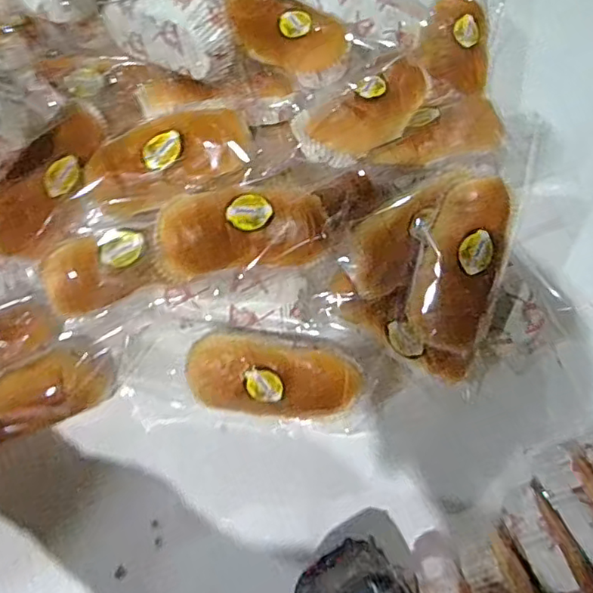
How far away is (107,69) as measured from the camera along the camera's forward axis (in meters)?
0.507

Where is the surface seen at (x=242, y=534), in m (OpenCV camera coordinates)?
(-0.046, 0.194, 0.514)

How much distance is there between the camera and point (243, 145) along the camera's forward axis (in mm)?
460

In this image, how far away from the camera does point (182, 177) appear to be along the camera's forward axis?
0.457m

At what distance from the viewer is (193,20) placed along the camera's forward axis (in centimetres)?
42.1

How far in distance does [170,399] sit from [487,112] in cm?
38.9

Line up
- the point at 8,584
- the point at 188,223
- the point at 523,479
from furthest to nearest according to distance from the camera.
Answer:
1. the point at 523,479
2. the point at 8,584
3. the point at 188,223

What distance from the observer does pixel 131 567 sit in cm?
49.4

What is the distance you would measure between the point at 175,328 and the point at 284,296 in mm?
108

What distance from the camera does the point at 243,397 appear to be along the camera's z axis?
49.1 centimetres

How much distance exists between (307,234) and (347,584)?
243 mm

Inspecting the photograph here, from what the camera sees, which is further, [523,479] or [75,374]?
[523,479]

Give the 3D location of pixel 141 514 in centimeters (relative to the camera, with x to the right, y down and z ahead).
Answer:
(-13.0, 17.7, 50.6)

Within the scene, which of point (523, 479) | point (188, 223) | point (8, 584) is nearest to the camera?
point (188, 223)

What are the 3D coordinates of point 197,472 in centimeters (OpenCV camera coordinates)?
(-8.6, 14.6, 51.7)

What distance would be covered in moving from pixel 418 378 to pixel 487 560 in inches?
5.69

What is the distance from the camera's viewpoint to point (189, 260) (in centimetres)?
42.7

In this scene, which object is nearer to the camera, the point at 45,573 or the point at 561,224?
the point at 45,573

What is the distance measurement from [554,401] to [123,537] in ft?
1.294

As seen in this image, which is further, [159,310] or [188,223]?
[159,310]

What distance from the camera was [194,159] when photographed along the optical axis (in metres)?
0.456

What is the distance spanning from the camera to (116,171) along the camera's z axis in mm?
458

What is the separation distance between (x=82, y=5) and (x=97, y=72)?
6.3 centimetres
